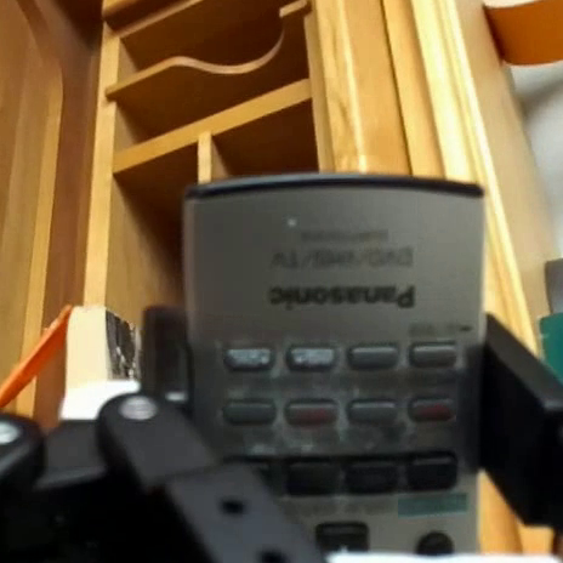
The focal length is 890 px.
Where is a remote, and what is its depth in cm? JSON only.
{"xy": [337, 310], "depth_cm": 14.5}
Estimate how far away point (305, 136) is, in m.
0.60
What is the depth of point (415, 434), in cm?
14.6
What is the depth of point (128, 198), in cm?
66.0
